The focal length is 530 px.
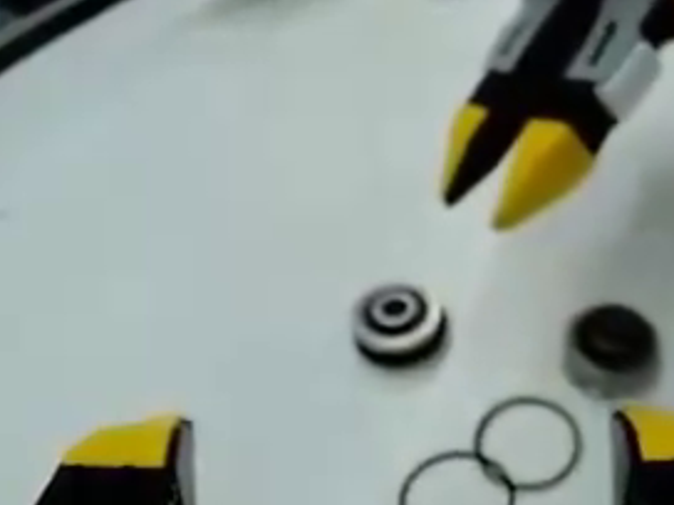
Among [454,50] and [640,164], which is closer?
[640,164]

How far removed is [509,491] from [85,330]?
0.252 meters

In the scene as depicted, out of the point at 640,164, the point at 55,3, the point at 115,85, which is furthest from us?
the point at 55,3

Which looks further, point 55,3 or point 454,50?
point 55,3

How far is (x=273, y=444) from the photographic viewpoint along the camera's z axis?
0.734 feet

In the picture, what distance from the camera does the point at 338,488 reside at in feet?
0.663

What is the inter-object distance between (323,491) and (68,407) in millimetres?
152

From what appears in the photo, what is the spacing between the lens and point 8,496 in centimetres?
21.7

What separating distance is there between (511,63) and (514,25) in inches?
1.13

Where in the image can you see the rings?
[459, 501]

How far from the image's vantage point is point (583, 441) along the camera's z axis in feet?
0.622

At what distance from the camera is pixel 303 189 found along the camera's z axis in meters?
0.360

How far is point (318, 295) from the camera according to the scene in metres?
0.284

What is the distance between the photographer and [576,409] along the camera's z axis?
201 millimetres

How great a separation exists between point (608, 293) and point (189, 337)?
8.67 inches

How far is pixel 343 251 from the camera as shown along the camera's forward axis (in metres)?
0.306

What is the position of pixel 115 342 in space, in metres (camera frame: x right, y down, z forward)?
(-0.130, 0.056, 0.288)

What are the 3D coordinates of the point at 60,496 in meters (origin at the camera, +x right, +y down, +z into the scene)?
(-0.050, 0.045, 0.078)
